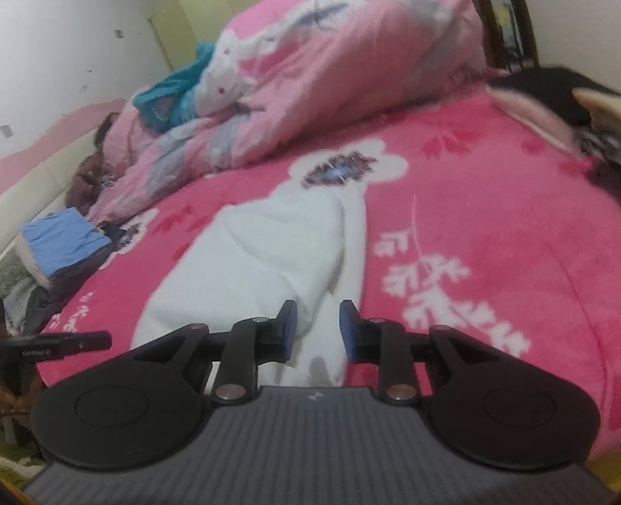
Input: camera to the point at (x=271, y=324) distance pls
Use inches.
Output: About 3.7 in.
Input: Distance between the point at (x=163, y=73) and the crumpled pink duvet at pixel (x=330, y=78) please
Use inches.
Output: About 86.8 in.
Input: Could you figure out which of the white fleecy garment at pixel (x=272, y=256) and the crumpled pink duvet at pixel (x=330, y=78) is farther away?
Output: The crumpled pink duvet.
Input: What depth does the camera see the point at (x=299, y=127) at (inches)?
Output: About 24.0 in.
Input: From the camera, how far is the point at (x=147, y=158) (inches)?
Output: About 34.0 in.
